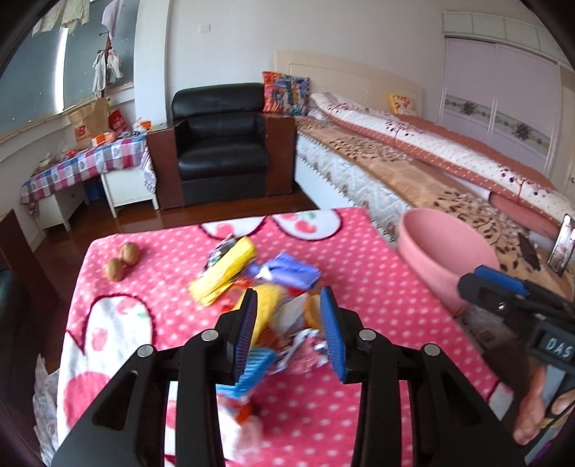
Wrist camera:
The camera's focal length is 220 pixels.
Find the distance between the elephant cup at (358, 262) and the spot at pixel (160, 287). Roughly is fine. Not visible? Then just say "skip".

skip

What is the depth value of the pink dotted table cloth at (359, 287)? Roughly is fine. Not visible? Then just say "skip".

0.27 metres

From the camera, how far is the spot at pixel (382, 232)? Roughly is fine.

0.73 metres

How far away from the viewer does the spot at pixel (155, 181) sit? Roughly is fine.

1.13 metres

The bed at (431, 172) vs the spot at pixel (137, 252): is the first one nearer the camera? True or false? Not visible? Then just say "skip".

false

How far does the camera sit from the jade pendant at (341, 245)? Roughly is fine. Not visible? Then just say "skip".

skip

